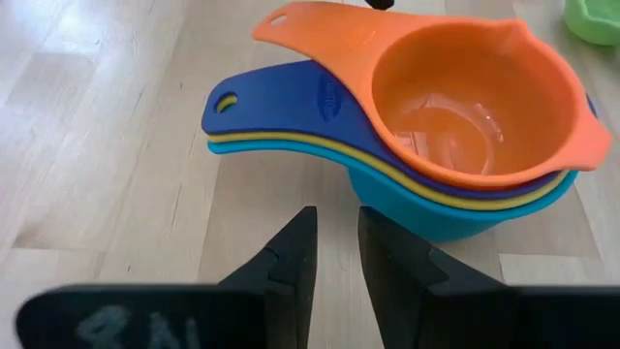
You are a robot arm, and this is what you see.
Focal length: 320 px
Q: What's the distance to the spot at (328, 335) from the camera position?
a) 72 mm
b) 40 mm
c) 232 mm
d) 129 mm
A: d) 129 mm
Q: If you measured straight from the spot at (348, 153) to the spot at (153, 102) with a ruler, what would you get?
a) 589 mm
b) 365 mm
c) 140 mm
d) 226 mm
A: c) 140 mm
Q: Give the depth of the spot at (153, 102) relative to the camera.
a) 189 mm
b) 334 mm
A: a) 189 mm
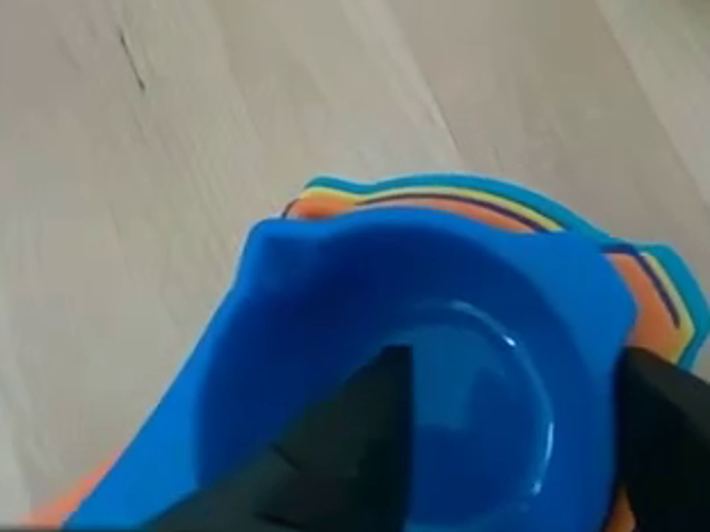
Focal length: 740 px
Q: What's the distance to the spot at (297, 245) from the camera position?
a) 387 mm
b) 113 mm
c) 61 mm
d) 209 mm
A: b) 113 mm
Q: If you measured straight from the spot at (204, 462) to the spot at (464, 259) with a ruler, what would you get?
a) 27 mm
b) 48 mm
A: b) 48 mm
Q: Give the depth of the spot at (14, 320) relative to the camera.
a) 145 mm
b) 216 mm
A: b) 216 mm
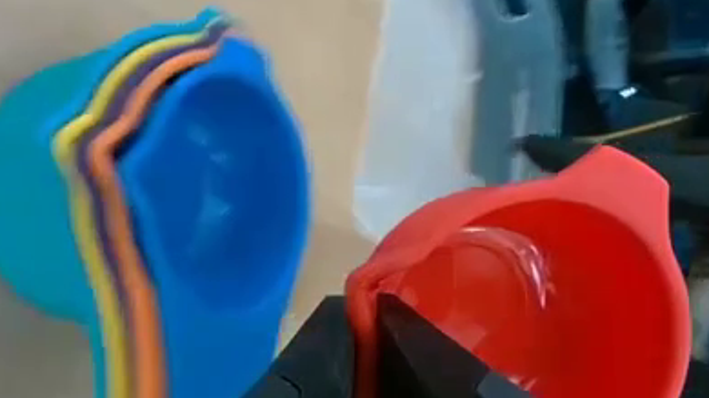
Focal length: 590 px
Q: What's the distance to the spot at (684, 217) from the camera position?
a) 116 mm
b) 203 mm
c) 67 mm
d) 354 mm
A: b) 203 mm
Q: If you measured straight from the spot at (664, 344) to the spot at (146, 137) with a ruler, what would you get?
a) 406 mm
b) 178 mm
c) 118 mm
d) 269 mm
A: c) 118 mm
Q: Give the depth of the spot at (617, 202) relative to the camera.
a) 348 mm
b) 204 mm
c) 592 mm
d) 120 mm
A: d) 120 mm
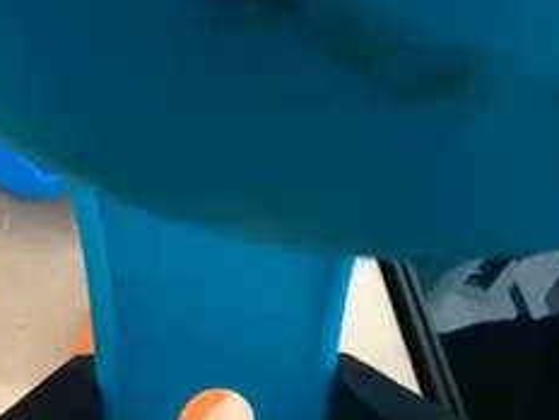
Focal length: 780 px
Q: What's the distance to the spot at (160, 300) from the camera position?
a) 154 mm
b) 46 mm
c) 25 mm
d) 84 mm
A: d) 84 mm
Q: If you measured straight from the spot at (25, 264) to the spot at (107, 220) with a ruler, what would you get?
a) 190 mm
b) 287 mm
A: b) 287 mm
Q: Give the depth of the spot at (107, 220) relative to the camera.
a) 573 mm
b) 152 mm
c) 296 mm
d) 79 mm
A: d) 79 mm
